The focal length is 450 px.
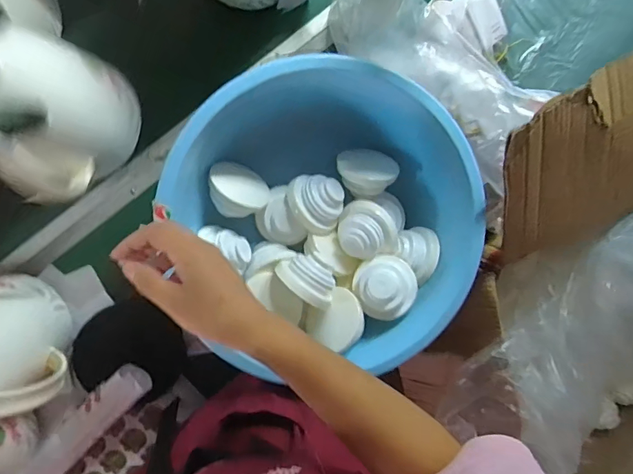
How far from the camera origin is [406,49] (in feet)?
1.87

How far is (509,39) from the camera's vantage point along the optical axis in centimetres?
65.4

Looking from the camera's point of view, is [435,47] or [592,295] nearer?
[435,47]

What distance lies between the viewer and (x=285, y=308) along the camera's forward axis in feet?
1.86

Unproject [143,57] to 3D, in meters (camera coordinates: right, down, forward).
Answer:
(-0.244, -0.254, 0.638)

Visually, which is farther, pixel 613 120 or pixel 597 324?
pixel 597 324

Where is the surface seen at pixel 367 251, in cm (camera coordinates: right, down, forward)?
(6.4, 1.8, 56.2)

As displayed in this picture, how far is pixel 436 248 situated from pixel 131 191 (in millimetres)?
409

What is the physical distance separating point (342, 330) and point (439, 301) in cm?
12.5

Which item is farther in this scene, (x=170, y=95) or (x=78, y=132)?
(x=170, y=95)

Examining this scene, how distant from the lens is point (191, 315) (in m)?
0.37

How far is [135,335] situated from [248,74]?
37.5 centimetres

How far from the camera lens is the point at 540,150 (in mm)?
493

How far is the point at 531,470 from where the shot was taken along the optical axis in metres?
0.34

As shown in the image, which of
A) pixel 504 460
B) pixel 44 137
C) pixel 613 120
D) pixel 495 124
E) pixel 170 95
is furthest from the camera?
pixel 170 95

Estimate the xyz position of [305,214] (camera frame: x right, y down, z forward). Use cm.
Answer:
(-1.4, -2.9, 57.5)

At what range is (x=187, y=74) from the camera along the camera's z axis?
0.69m

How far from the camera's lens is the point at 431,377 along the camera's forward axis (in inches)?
28.28

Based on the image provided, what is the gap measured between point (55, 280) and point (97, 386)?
15.4 cm

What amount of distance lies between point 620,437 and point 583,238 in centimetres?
58.1

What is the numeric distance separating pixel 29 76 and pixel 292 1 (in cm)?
33.3

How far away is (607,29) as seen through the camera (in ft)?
2.19

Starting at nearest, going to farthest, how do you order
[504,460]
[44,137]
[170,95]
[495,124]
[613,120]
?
1. [504,460]
2. [44,137]
3. [613,120]
4. [495,124]
5. [170,95]
